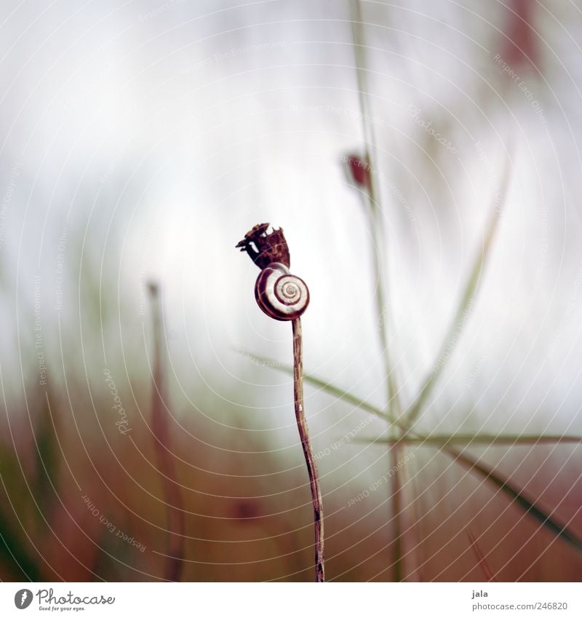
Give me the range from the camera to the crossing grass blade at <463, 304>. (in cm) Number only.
26.4
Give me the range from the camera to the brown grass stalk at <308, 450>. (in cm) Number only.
24.9
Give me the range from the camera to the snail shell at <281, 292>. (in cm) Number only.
23.2
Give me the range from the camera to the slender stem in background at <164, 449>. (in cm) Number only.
25.6
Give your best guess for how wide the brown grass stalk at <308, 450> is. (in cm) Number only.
0.2
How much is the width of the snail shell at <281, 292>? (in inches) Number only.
0.6
